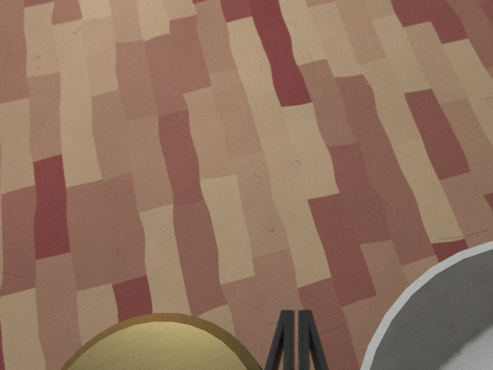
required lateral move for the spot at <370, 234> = Right
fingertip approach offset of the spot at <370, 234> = 10.1 cm
